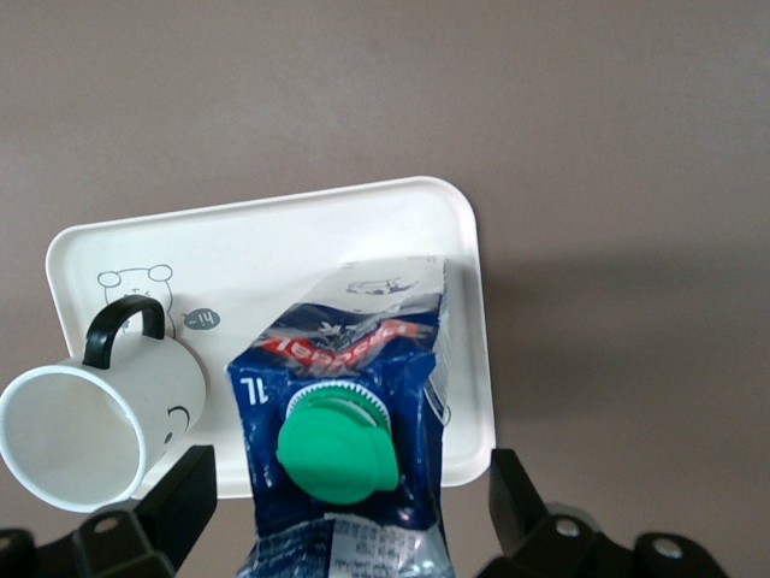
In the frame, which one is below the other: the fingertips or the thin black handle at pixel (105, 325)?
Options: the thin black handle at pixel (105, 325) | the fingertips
the fingertips
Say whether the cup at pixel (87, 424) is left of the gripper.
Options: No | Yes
Yes
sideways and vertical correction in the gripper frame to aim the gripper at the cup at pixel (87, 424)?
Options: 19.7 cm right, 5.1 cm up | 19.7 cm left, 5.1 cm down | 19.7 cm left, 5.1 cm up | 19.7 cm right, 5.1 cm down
19.7 cm left, 5.1 cm down
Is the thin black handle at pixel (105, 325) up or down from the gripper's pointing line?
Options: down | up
up
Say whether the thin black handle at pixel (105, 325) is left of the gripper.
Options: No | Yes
Yes
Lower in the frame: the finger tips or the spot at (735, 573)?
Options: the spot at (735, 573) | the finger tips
the spot at (735, 573)
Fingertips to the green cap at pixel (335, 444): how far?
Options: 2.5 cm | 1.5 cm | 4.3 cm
4.3 cm
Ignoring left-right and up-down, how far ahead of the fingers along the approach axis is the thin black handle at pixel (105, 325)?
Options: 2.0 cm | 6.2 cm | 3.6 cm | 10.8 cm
10.8 cm
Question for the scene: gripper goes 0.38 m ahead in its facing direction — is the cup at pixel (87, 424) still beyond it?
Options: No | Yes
No
